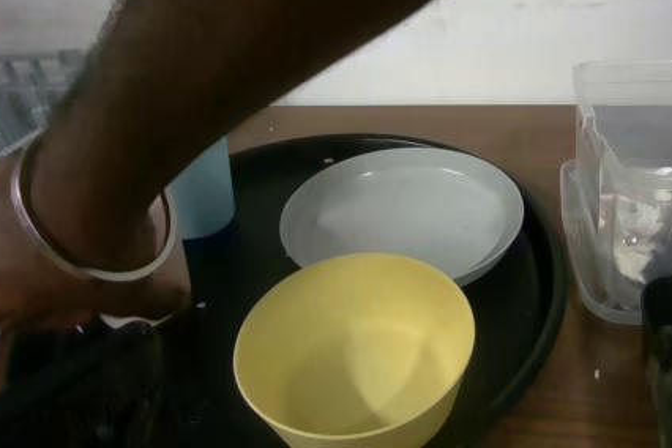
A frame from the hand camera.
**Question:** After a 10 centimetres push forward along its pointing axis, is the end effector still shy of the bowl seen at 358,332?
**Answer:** Yes

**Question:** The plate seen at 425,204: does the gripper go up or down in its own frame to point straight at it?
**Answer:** In the gripper's frame, the vertical direction toward the plate seen at 425,204 is down.

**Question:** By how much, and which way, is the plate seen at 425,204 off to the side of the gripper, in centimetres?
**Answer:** For the plate seen at 425,204: 1.8 centimetres to the right.

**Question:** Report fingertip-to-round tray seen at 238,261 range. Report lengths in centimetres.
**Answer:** 32.4 centimetres away.

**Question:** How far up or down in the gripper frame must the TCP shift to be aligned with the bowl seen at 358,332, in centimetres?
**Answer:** The TCP, moving up or down in the gripper's frame to center on the bowl seen at 358,332, needs to go 14.8 centimetres down.

